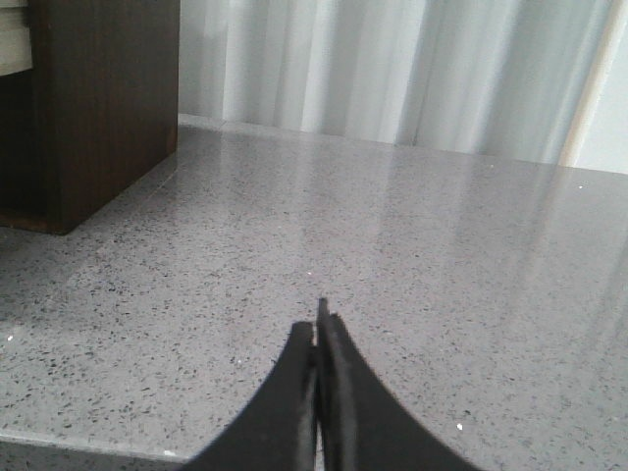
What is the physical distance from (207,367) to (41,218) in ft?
0.61

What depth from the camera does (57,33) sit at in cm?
30.1

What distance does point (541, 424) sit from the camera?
0.24 metres

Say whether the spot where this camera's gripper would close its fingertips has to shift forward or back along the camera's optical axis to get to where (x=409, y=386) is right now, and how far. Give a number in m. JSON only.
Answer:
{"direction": "forward", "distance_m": 0.134}

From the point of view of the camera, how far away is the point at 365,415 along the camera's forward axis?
0.07 m

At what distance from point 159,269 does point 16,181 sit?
0.12m

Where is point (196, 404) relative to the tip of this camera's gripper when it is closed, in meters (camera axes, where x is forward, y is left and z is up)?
(0.104, 0.055, -0.050)

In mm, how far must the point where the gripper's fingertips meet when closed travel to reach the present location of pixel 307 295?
203

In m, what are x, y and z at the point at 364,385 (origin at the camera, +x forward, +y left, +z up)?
(0.083, -0.009, -0.027)

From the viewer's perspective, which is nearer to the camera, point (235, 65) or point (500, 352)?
point (500, 352)

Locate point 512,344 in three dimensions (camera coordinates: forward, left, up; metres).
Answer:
(0.299, -0.124, -0.074)

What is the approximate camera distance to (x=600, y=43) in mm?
691

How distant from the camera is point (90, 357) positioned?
23.9 cm

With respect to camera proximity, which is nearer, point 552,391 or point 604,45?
point 552,391

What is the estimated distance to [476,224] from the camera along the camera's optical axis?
48.7cm

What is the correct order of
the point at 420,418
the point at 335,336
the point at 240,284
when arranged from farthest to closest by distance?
the point at 240,284 > the point at 420,418 > the point at 335,336

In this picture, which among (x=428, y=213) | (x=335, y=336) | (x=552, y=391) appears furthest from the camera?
(x=428, y=213)

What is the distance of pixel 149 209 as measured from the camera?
1.346ft

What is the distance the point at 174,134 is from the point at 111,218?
0.20m

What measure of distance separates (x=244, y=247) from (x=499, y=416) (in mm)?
208

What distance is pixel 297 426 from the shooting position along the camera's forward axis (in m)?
0.07

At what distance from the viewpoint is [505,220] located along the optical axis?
0.51 meters

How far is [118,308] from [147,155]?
23.8 cm

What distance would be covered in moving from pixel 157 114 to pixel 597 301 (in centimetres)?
42.7

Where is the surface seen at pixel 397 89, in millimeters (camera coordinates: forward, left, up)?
(739, -132, 205)

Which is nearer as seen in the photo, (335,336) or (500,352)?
(335,336)

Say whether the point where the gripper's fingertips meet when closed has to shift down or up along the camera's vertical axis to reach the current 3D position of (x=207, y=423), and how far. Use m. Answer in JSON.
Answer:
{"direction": "down", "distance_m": 0.055}
